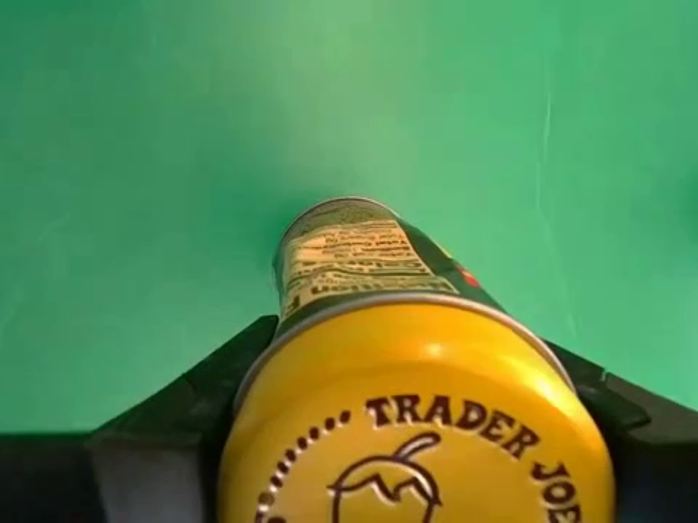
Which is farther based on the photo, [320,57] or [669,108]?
[669,108]

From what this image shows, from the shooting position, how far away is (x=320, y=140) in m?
0.178

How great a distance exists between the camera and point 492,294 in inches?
8.13

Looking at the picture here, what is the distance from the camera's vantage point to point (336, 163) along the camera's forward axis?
0.181m

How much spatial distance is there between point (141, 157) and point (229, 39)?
0.052 metres

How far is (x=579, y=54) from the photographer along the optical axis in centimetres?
19.6

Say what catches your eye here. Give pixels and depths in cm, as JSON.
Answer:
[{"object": "bright yellow lid", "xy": [419, 422], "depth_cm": 5.8}]

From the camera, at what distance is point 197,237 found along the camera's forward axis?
173 mm

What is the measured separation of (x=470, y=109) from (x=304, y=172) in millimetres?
71

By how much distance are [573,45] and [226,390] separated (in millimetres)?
198

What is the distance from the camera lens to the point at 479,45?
18.6cm

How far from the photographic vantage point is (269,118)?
172mm

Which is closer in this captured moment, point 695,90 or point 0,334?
point 0,334

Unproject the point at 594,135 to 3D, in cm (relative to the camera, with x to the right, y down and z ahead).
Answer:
(10.3, -5.3, 20.4)

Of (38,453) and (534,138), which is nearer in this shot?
(38,453)

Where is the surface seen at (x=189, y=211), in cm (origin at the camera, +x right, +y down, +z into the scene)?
(-5.9, -1.8, 17.1)

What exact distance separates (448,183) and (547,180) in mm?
45

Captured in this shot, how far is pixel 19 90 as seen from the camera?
0.497 ft
